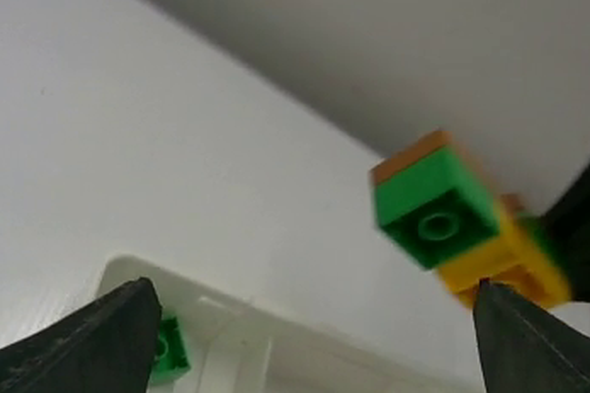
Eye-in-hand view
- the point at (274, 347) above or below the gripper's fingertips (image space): below
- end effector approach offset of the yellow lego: 61 mm
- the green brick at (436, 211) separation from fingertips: 84 mm
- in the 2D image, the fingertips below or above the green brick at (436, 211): below
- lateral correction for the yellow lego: right
